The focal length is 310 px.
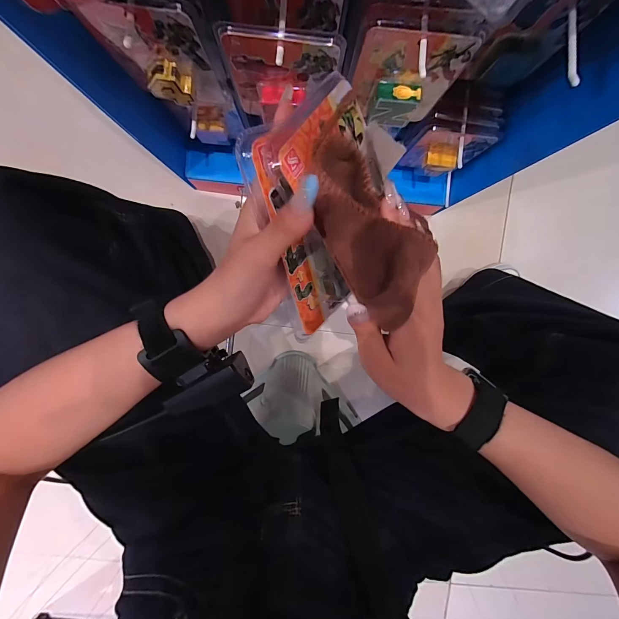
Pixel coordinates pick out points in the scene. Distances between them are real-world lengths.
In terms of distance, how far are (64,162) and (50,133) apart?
0.205 ft

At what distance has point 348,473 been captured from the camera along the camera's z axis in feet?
1.145

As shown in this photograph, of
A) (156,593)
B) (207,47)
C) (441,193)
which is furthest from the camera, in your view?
(441,193)

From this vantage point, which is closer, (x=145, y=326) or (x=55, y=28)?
(x=145, y=326)

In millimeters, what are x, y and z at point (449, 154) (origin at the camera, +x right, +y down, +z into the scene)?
(238, -264, 534)

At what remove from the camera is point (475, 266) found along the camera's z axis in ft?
2.558

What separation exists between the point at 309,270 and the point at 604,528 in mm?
284

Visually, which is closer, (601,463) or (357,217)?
(357,217)

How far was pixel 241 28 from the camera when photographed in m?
0.279

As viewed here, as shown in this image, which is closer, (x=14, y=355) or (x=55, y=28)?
(x=14, y=355)

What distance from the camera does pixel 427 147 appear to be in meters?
0.532

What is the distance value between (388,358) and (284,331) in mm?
512

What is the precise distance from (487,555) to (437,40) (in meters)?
0.501

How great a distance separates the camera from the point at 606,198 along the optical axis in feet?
2.479

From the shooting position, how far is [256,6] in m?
0.307

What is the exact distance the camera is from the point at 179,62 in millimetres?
348

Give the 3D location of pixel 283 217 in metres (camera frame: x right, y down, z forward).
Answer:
(-0.014, -0.049, 0.166)

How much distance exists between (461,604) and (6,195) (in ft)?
3.876

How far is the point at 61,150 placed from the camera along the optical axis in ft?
2.486

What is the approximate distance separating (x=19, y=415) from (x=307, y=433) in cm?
33.6

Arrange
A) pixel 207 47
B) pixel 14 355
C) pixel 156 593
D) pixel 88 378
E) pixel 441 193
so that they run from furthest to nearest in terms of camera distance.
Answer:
pixel 441 193 > pixel 207 47 > pixel 156 593 > pixel 14 355 > pixel 88 378

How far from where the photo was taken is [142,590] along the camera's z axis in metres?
0.301

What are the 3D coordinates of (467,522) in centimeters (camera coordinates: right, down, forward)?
(15.5, 20.8, 30.6)
